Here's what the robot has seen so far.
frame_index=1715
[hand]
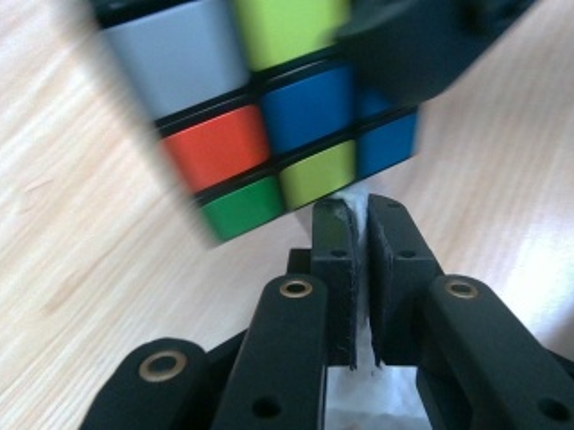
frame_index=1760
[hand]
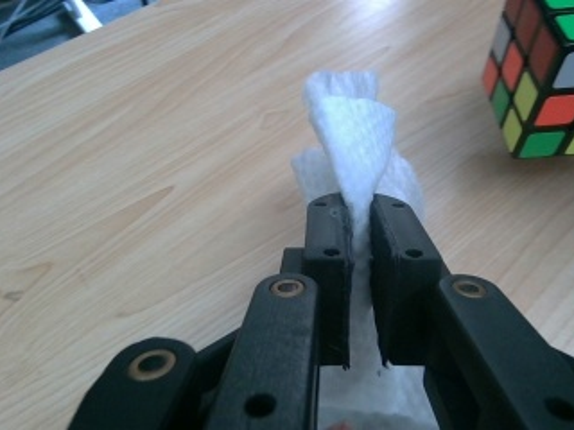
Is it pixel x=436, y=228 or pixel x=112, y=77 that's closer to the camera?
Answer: pixel x=436, y=228
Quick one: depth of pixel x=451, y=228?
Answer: about 0.186 metres
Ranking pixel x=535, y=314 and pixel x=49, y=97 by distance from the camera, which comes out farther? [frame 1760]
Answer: pixel x=49, y=97
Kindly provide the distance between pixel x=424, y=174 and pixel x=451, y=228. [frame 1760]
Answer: about 0.035 metres
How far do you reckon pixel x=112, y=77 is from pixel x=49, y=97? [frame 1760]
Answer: about 0.045 metres
